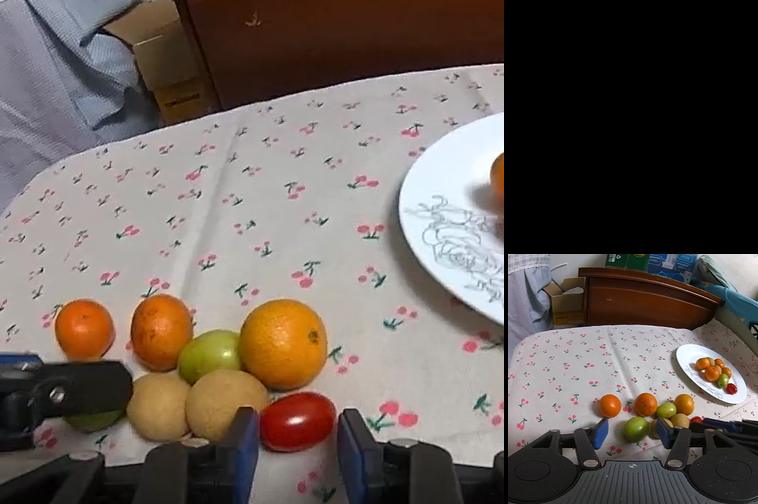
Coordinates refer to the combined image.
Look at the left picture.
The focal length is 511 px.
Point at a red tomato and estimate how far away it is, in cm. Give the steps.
Location: (297, 420)
Endpoints: (289, 395), (305, 450)
Size in pixels = √((305 − 289)² + (450 − 395)²) = 57 px
True size ≈ 1.9 cm
Distance = focal length × true size ÷ size in pixels = 511 × 1.9 ÷ 57 = 17.0 cm
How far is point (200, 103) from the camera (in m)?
0.630
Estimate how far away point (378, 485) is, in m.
0.097
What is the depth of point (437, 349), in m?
0.190
